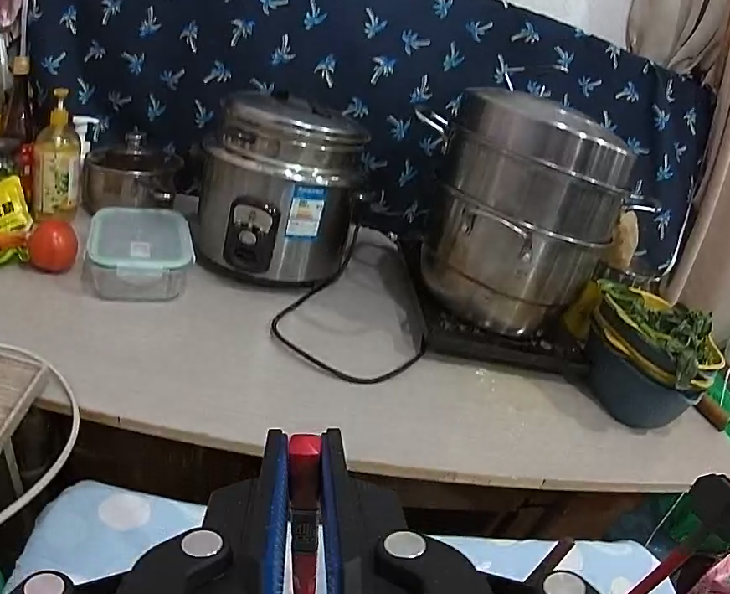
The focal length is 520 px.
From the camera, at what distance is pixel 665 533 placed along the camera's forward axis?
0.837 m

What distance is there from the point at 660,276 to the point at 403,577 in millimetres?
1105

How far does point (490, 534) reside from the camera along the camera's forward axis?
0.843 meters

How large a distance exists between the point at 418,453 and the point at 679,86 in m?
0.956

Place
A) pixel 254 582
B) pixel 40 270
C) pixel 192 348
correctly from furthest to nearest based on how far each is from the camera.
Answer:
pixel 40 270, pixel 192 348, pixel 254 582

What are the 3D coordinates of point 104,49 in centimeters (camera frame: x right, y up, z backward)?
(-49.2, 48.9, -82.5)

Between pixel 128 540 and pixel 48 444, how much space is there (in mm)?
282

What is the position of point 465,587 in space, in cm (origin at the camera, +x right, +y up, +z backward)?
(1.6, -4.3, -6.8)

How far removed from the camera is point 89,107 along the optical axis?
2.914 feet

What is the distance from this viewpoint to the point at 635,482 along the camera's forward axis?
584 mm

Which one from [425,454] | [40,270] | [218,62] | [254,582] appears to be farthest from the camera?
[218,62]

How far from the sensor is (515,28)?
2.797 feet

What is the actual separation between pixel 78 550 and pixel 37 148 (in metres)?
0.651

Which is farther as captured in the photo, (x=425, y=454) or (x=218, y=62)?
(x=218, y=62)

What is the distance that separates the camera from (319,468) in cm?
11.2

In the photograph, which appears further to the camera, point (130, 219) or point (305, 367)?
point (130, 219)

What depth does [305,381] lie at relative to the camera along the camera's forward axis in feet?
1.959

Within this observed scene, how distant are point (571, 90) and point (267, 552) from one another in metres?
1.054

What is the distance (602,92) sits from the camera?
926mm

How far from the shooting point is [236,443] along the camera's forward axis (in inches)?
19.08

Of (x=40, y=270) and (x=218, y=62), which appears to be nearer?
(x=40, y=270)

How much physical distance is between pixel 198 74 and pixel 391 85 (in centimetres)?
36.1

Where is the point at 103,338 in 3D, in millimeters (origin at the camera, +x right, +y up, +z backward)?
(-310, -49, -556)
